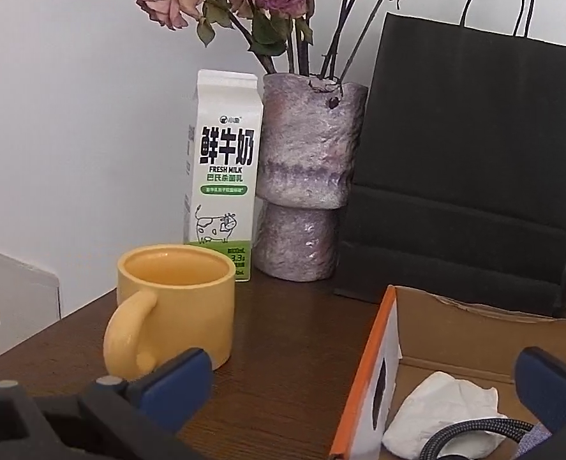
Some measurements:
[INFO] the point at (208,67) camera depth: 27 inches.
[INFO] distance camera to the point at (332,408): 13 inches.
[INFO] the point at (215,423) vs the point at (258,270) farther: The point at (258,270).
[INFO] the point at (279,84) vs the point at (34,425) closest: The point at (34,425).
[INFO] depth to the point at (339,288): 22 inches.
